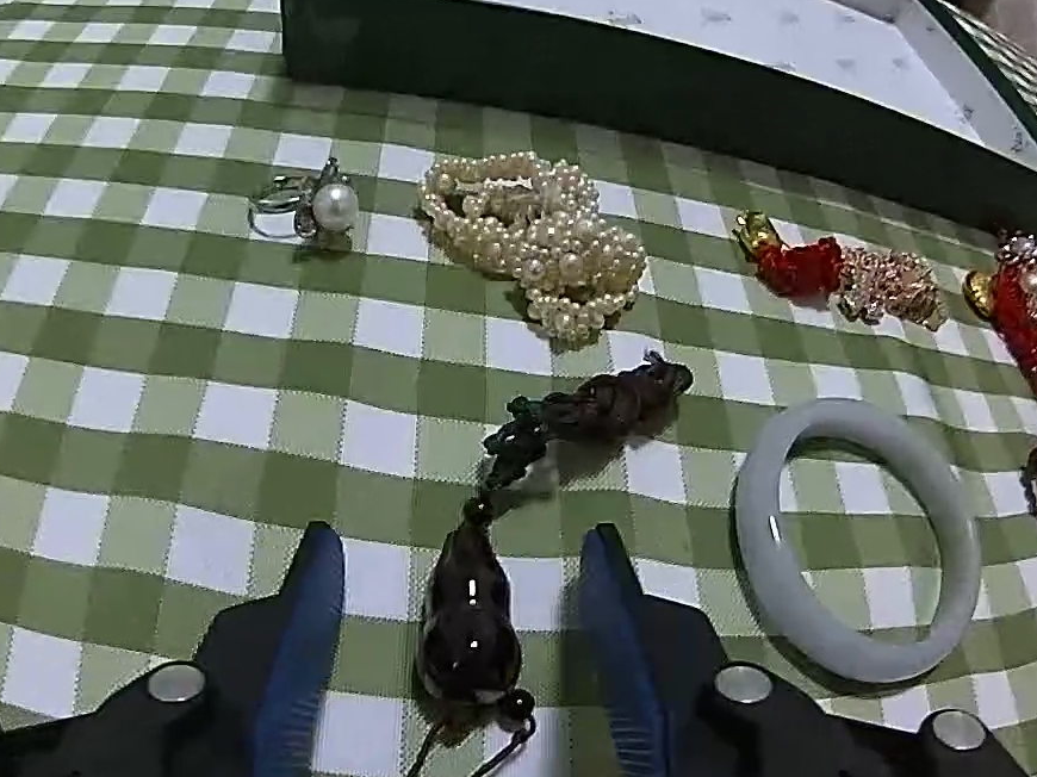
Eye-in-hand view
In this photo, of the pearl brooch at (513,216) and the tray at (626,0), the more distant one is the tray.
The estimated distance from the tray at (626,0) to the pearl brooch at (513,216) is 17.2 centimetres.
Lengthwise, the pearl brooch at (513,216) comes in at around 5.7 centimetres.
